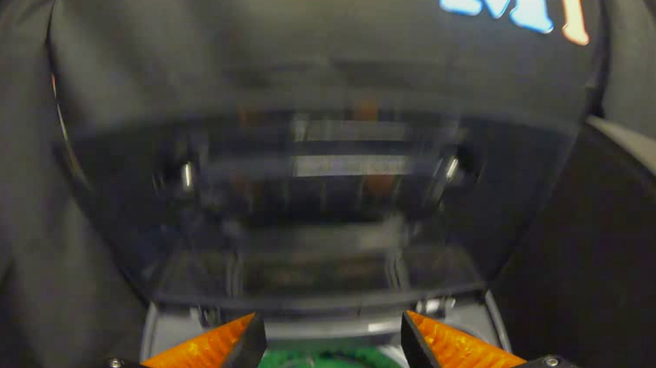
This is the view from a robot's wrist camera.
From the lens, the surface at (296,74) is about 58 centimeters away.
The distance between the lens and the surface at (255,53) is 53 centimeters.
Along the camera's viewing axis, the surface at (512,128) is 17 centimeters out.
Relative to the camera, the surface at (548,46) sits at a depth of 56 centimeters.
